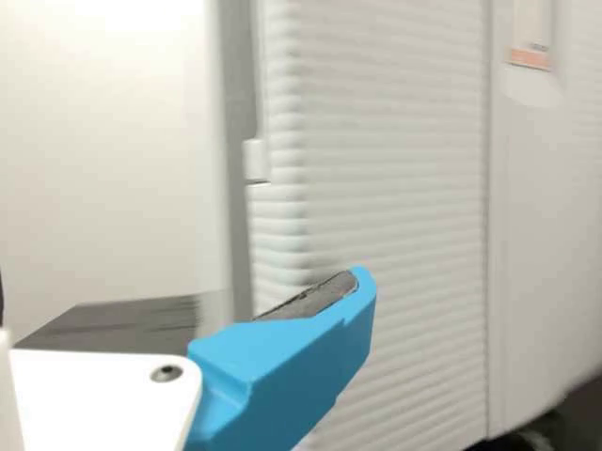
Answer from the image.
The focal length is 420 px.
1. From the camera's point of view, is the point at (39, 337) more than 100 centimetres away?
No
